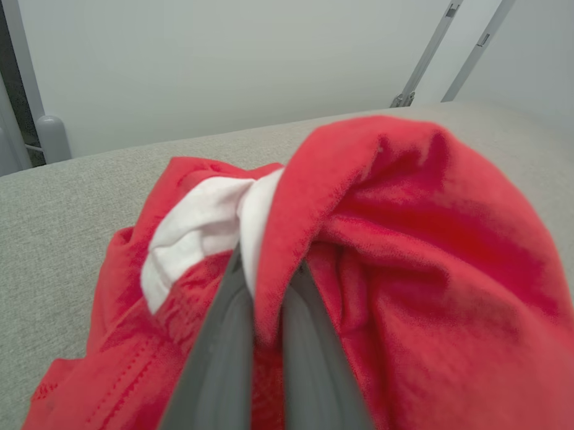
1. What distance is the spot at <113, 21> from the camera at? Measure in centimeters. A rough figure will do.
42 centimeters.
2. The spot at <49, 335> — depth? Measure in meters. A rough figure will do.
0.15 meters.
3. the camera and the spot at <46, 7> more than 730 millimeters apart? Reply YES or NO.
NO.
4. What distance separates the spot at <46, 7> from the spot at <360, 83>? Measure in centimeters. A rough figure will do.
76 centimeters.
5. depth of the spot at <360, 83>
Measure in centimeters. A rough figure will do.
89 centimeters.
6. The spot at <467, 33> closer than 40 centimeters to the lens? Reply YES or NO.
NO.
